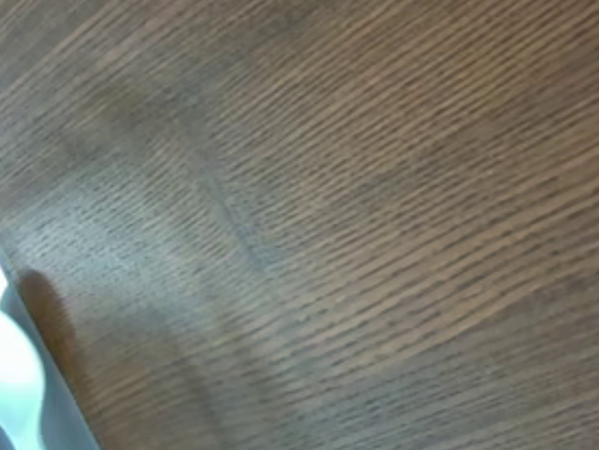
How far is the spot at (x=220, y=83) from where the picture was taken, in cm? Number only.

21.7

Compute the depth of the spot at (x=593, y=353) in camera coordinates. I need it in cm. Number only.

19.7

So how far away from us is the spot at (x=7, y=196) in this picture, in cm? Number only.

25.6

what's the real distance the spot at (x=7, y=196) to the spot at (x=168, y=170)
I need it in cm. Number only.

7.0

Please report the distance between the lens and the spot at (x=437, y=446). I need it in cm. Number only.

21.9

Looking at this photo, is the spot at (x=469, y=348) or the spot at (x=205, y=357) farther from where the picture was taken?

spot at (x=205, y=357)

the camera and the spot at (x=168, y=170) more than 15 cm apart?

yes

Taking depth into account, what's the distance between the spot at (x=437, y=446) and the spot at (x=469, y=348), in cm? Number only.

3.4

